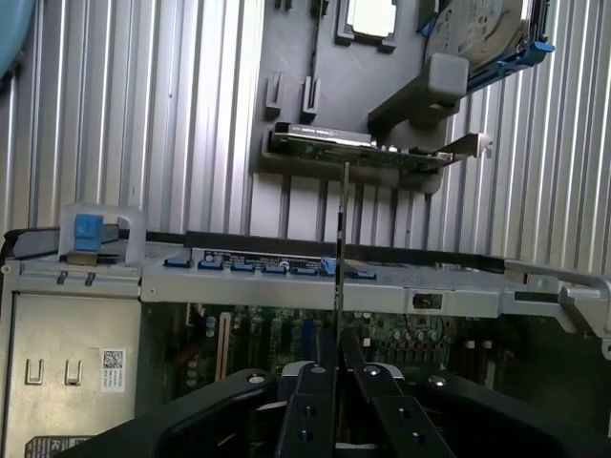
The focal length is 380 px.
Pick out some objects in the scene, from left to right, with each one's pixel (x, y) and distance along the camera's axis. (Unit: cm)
- light blue plastic object: [88, 228]; 21.1 cm
- light blue plastic object: [183, 261]; 24.2 cm
- light blue plastic object: [203, 264]; 23.7 cm
- green motherboard: [223, 341]; 36.4 cm
- light blue plastic object: [274, 270]; 24.4 cm
- light blue plastic object: [327, 264]; 26.7 cm
- gray plastic tray: [356, 78]; 39.2 cm
- hard drive: [483, 32]; 30.3 cm
- light blue plastic object: [536, 52]; 25.4 cm

